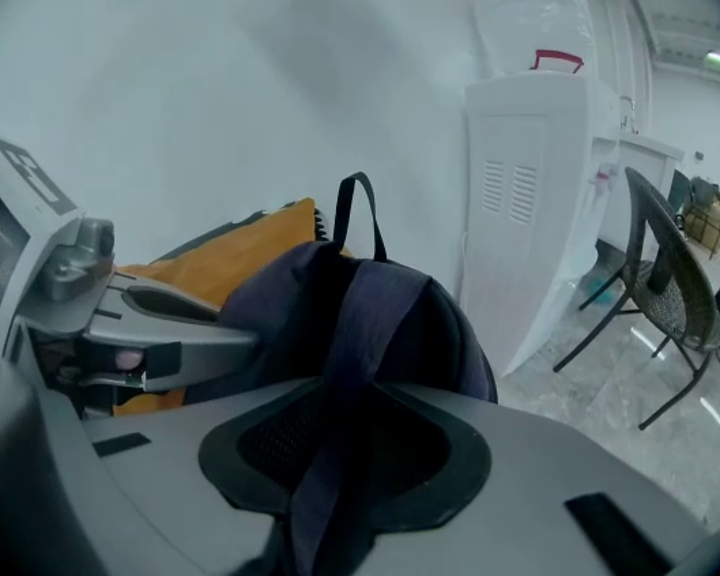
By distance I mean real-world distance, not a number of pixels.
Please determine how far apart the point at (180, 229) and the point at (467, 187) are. 714 millimeters
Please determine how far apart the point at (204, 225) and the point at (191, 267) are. 181 millimeters
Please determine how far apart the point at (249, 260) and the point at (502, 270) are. 559 millimeters
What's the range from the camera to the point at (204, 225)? 351 millimeters
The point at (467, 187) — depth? 488 millimeters
